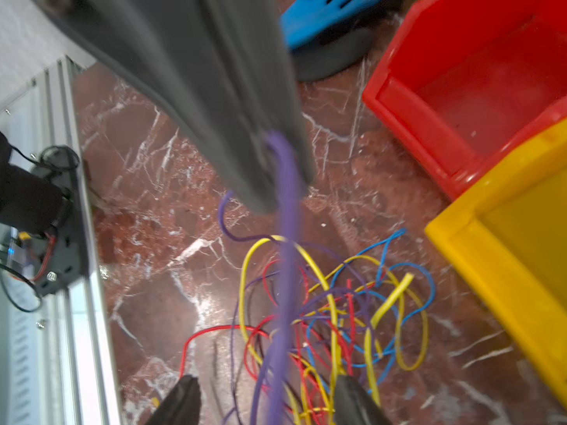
- Would a move to the left bring the gripper in line with the yellow plastic bin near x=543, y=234?
- No
- From where this photo was taken, how far away is the yellow plastic bin? Measure in inches. Reply in plain English.
- Looks like 7.4 inches.
